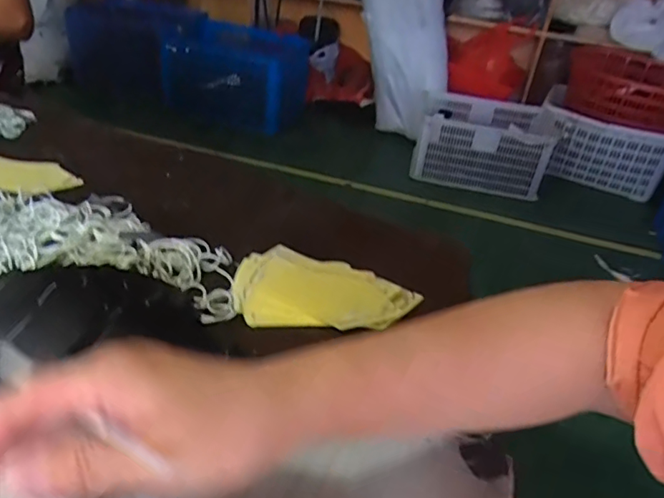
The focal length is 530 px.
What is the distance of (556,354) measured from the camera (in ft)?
1.05

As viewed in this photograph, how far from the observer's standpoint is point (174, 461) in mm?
212

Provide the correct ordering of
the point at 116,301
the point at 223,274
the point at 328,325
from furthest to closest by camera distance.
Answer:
the point at 223,274 > the point at 328,325 > the point at 116,301

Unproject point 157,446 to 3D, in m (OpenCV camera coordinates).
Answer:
(-0.070, 0.079, 0.212)

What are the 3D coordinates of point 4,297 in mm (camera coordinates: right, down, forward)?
(-243, 36, 394)

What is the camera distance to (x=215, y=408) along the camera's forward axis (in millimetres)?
224

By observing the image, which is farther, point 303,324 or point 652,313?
point 303,324

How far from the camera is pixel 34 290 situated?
1.276ft

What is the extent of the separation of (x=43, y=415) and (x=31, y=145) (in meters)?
0.64

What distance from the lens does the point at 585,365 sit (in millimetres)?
325

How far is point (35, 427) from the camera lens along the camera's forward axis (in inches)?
8.37

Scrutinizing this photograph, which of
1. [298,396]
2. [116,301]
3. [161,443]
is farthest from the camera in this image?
[116,301]

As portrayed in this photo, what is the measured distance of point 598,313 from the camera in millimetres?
339

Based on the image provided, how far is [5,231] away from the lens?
0.51 m

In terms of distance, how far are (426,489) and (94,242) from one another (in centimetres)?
36.9

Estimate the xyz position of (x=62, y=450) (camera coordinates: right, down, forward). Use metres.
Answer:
(-0.107, 0.080, 0.211)

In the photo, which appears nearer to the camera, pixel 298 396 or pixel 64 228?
pixel 298 396

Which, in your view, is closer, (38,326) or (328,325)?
(38,326)

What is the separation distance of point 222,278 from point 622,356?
0.34 meters

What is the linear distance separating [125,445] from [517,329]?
223mm

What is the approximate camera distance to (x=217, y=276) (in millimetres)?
510

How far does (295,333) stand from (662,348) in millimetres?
265
